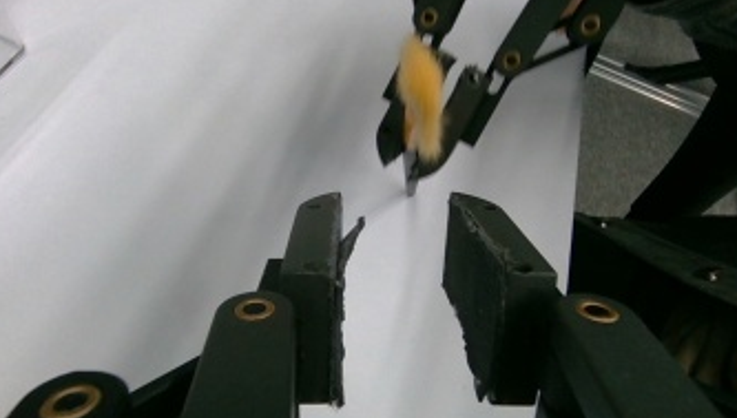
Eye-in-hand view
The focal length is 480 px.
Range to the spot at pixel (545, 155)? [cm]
In this image, the depth of the spot at pixel (545, 155) is roughly 29.9 centimetres.
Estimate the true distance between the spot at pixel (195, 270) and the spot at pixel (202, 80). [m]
The spot at pixel (195, 270) and the spot at pixel (202, 80) are 0.112 metres apart.
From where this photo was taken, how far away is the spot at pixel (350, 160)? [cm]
In this image, the depth of the spot at pixel (350, 160) is roughly 26.4 centimetres.
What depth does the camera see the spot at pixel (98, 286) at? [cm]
The distance between the lens and the spot at pixel (98, 286) is 20.5 centimetres.
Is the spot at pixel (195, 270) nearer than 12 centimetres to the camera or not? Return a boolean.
False
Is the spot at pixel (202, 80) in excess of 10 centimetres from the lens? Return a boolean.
True
